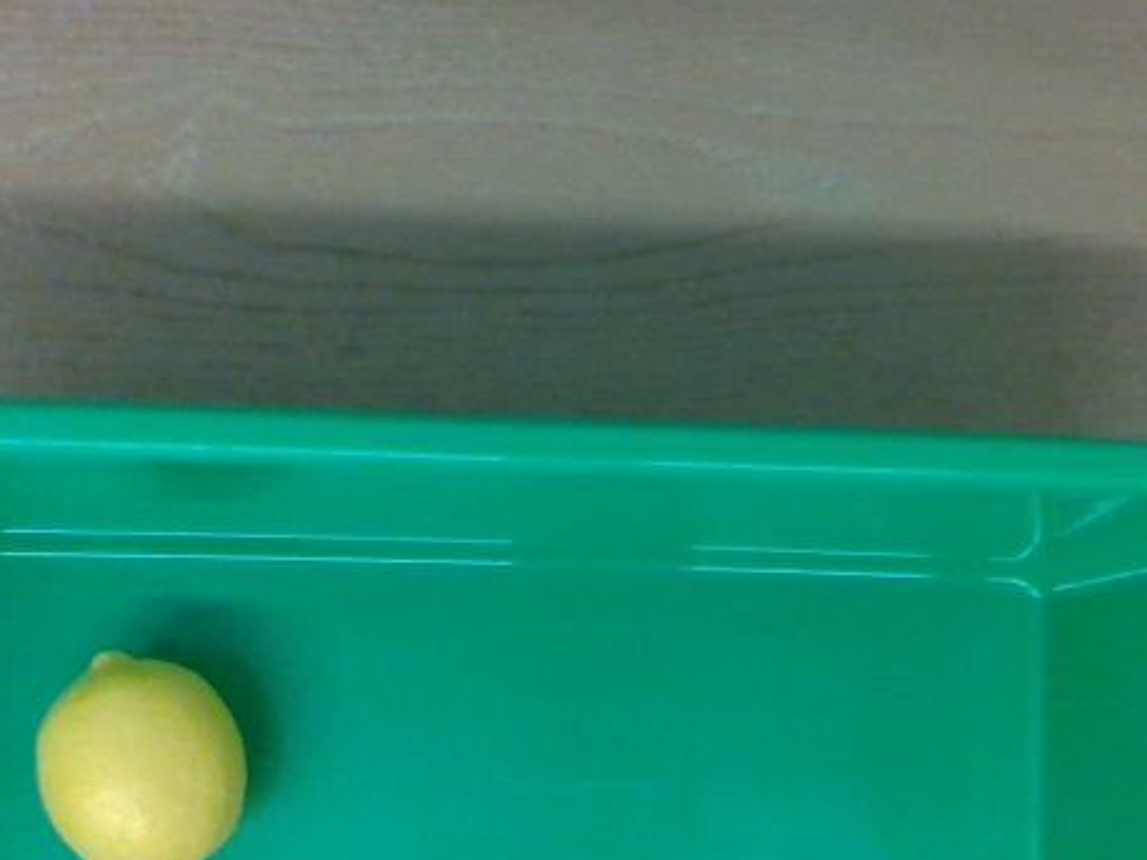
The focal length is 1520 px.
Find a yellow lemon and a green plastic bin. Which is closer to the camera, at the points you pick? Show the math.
Yellow lemon: pixel (141, 751), depth ≈ 40.9 cm
Green plastic bin: pixel (735, 793), depth ≈ 47.0 cm
Depths: 40.9 < 47.0
Closer: yellow lemon
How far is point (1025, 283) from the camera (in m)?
0.478
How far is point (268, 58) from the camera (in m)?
0.463
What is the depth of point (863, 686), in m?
0.471
